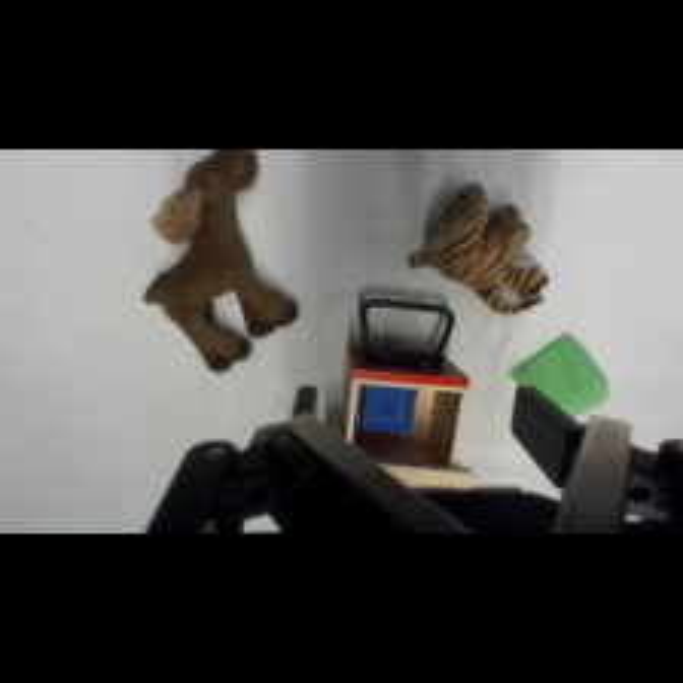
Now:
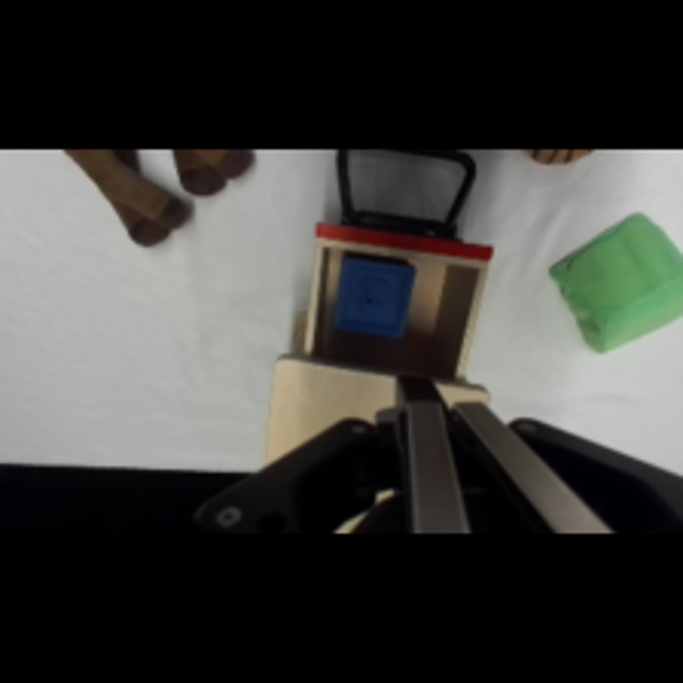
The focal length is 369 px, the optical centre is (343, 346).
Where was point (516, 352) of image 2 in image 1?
[492, 428]
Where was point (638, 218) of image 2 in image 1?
[567, 337]
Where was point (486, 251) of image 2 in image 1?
[466, 381]
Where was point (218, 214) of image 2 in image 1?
[269, 347]
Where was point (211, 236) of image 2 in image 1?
[265, 359]
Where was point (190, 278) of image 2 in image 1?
[247, 389]
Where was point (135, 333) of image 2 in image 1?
[202, 430]
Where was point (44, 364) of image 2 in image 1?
[126, 457]
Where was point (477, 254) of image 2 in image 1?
[459, 383]
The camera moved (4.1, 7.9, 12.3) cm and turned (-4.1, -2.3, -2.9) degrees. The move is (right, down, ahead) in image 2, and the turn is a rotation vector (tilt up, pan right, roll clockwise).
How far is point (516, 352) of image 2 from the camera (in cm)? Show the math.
Same point in image 1: (492, 428)
Lens distortion: small
Without the rotation = (492, 428) rotated by (4.1, 2.3, 2.9) degrees = (504, 410)
Disparity in y = 410 - 352 = 58 px
Pixels from centre = 410 - 346 = 64 px
Depth = (focal length · move down - pixels from centre · move ahead) / disparity = (369 · 7.9 - 64 · 12.3) / 58 = (2915.1 - 787.2) / 58 = 2127.9 / 58 = 36.7 cm
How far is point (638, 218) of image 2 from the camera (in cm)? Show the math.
Same point in image 1: (567, 337)
Lens distortion: small
Without the rotation = (567, 337) rotated by (4.1, 2.3, 2.9) degrees = (589, 322)
Disparity in y = 322 - 218 = 104 px
Pixels from centre = 322 - 346 = -24 px
Depth = (focal length · move down - pixels from centre · move ahead) / disparity = (369 · 7.9 - (-24) · 12.3) / 104 = (2915.1 - (-295.2)) / 104 = 3210.3 / 104 = 30.9 cm
